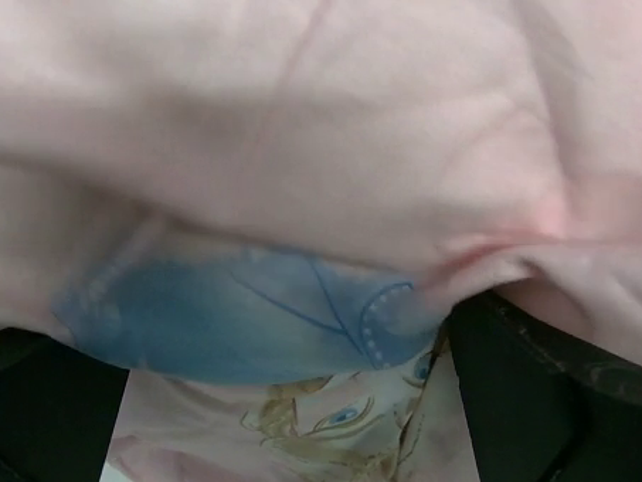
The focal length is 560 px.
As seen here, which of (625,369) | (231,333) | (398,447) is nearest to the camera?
(625,369)

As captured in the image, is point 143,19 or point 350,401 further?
point 350,401

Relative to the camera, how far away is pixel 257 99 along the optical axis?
0.105 meters

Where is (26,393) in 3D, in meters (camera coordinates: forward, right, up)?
(0.093, -0.050, -0.026)

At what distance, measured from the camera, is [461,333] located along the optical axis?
137mm

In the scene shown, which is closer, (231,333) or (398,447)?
(231,333)

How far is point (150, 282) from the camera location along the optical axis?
0.111 meters

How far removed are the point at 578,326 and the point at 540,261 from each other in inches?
0.70

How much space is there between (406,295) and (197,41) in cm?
6.6

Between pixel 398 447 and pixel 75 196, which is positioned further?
pixel 398 447

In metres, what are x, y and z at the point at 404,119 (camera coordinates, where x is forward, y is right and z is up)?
(0.110, 0.017, 0.024)

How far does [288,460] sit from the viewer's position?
6.01 inches

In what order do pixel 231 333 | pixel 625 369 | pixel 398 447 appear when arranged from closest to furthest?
pixel 625 369, pixel 231 333, pixel 398 447

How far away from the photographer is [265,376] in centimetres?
11.8

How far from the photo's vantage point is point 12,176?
10.1 cm

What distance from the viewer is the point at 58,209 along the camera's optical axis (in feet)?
0.348

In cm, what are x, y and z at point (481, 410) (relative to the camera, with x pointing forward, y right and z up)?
(12.2, 3.5, -3.7)

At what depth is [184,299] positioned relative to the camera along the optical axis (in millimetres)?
112

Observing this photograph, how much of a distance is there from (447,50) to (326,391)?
8.3cm

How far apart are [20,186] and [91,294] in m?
0.025

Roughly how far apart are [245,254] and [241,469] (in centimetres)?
7.8

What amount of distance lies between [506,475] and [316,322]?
47mm

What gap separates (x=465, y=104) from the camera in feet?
0.375
